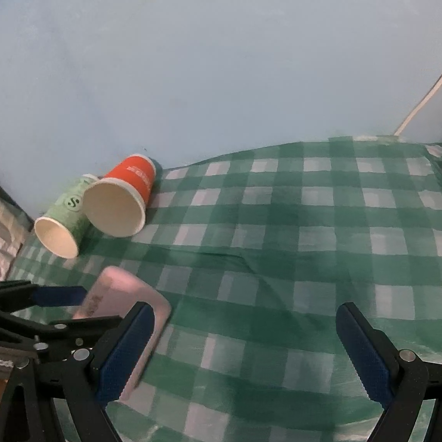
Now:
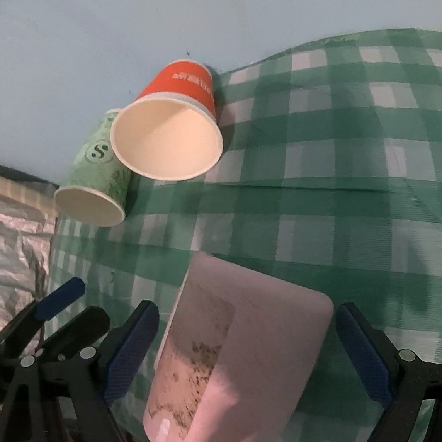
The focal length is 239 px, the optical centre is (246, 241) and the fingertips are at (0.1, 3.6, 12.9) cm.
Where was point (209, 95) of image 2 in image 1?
[146, 185]
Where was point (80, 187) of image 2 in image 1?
[55, 222]
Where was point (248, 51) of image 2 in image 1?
[186, 155]
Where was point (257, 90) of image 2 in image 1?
[179, 186]
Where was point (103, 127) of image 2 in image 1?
[79, 186]
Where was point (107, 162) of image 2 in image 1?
[76, 212]
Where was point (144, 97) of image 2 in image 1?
[106, 178]
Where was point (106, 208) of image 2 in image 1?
[68, 243]
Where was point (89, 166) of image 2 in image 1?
[64, 210]
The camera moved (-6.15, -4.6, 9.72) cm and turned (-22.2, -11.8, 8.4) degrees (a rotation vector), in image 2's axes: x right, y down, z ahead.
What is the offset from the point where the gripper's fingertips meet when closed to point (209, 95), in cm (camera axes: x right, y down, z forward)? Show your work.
Match in image 1: (146, 185)
Lens distortion: too large to triangulate
Depth ~ 16.4 cm
Right of the camera ~ -2.9 cm
Down from the camera ~ -11.7 cm
From the fingertips = (right, down, depth) - fingertips = (-2.9, -11.7, 16.4) - (0.1, 3.6, 12.9) = (-3.0, -15.3, 3.5) cm
Between the fingers? no
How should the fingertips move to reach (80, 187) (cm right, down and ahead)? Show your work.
Match in image 1: (55, 222)
Lens distortion: too large to triangulate
Depth ~ 17.7 cm
Right of the camera ~ -15.2 cm
Down from the camera ~ -4.9 cm
From the fingertips = (right, down, depth) - fingertips = (-15.2, -4.9, 17.7) - (0.1, 3.6, 12.9) = (-15.3, -8.5, 4.8) cm
Between the fingers? no
